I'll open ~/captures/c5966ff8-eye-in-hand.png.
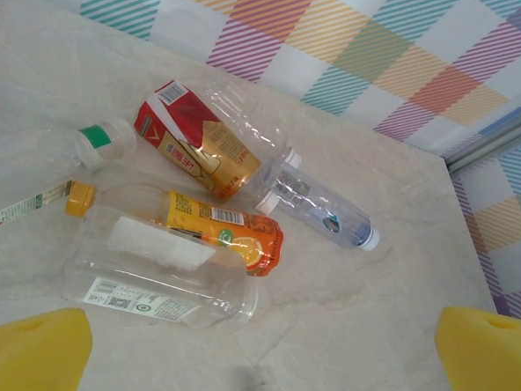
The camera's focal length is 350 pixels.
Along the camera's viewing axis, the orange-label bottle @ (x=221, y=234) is 32.9 cm out.
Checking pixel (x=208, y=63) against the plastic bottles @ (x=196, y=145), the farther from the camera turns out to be pixel (x=208, y=63).
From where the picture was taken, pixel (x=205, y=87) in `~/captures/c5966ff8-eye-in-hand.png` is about 40.8 cm away.
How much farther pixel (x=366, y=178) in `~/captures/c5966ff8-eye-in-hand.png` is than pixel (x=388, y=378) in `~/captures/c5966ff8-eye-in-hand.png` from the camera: 16.4 cm.
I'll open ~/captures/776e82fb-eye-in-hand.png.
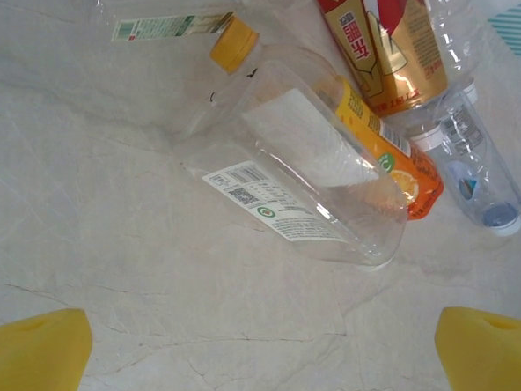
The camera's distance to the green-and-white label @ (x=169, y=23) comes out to 19.5 cm.
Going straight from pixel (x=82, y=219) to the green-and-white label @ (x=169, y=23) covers 12.4 cm.
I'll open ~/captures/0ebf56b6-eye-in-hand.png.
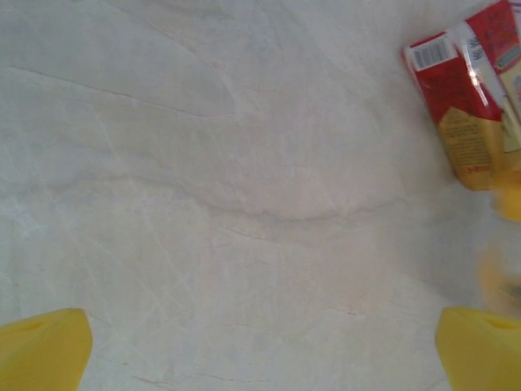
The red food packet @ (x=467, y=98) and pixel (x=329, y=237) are 14.9 cm apart.
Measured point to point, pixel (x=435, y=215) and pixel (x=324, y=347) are 15.5 cm apart.
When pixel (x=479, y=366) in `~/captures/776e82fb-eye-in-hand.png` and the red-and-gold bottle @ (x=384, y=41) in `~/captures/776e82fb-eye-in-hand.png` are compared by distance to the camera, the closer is pixel (x=479, y=366) in `~/captures/776e82fb-eye-in-hand.png`.
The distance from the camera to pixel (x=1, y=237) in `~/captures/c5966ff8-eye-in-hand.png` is 29.0 cm.
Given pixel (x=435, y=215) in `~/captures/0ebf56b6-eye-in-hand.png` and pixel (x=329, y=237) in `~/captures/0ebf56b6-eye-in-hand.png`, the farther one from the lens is pixel (x=435, y=215) in `~/captures/0ebf56b6-eye-in-hand.png`.
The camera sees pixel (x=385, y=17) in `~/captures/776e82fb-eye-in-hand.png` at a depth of 25.7 cm.
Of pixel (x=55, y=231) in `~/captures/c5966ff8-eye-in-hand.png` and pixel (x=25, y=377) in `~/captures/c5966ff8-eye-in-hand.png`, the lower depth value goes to pixel (x=25, y=377) in `~/captures/c5966ff8-eye-in-hand.png`.
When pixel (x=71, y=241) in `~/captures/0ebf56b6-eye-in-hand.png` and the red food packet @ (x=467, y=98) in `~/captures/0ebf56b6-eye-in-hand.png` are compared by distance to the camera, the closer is pixel (x=71, y=241) in `~/captures/0ebf56b6-eye-in-hand.png`.
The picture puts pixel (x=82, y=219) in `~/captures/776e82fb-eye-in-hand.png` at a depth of 20.3 cm.
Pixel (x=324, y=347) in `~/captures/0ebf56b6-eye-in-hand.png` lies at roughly 25.0 cm from the camera.
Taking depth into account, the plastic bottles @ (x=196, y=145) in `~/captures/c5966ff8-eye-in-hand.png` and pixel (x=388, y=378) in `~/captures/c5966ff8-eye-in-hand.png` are 36.2 cm apart.
